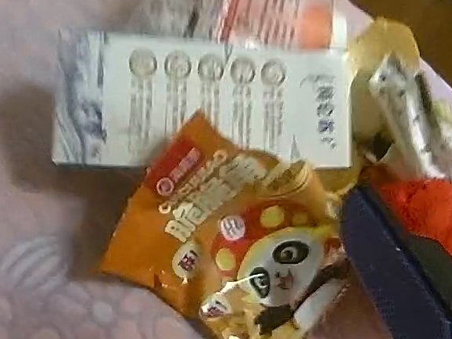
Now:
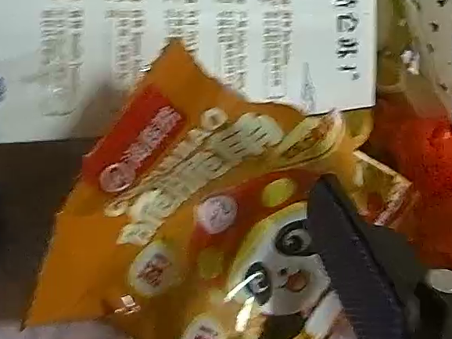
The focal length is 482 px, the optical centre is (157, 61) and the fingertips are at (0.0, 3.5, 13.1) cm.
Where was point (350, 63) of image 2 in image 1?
[329, 135]
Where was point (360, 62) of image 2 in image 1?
[336, 135]
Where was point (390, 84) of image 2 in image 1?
[379, 158]
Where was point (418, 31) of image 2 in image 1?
[389, 116]
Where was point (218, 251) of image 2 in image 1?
[231, 252]
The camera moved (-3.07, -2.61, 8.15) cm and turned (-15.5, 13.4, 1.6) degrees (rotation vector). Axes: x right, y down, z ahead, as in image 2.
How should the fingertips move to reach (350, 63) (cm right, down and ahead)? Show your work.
In image 1: (329, 135)
Lens distortion: noticeable, but triangulation still works here
Corrected for the turn = (329, 135) rotated by (15.5, -13.4, -1.6) degrees = (209, 0)
Parallax in x = 209 - 350 = -141 px
Pixels from centre = 209 - 157 = 52 px
Depth = (focal length * move right - pixels from centre * move ahead) / parallax = (482 * (-3.07) - 52 * 8.15) / (-141) = (-1479.74 - 423.8) / (-141) = -1903.54 / (-141) = 13.5 cm
Right of the camera: about 5.8 cm
Down from the camera: about 0.1 cm
Offset = (right, down, depth) - fingertips = (5.8, 0.1, 13.5) - (0.0, 3.5, 13.1) = (5.8, -3.4, 0.4) cm
Between the fingers? no
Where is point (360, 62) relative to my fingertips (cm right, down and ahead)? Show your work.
In image 1: (336, 135)
Lens distortion: noticeable, but triangulation still works here
Corrected for the turn = (336, 135) rotated by (15.5, -13.4, -1.6) degrees = (215, 0)
Parallax in x = 215 - 360 = -145 px
Pixels from centre = 215 - 157 = 58 px
Depth = (focal length * move right - pixels from centre * move ahead) / parallax = (482 * (-3.07) - 58 * 8.15) / (-145) = (-1479.74 - 472.7) / (-145) = -1952.44 / (-145) = 13.5 cm
Right of the camera: about 6.0 cm
Down from the camera: about 0.0 cm
Offset = (right, down, depth) - fingertips = (6.0, 0.0, 13.5) - (0.0, 3.5, 13.1) = (6.0, -3.5, 0.4) cm
Between the fingers? no
